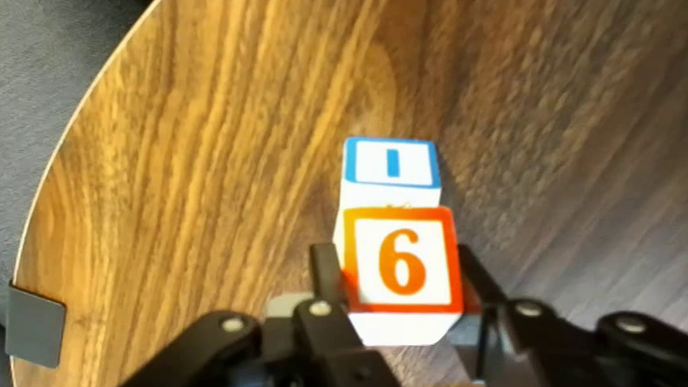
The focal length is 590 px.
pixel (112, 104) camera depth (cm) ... 20
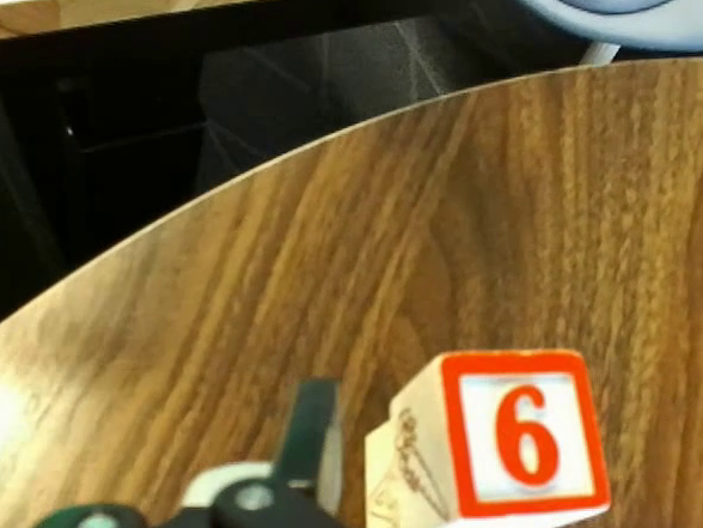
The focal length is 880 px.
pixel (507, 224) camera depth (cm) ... 24
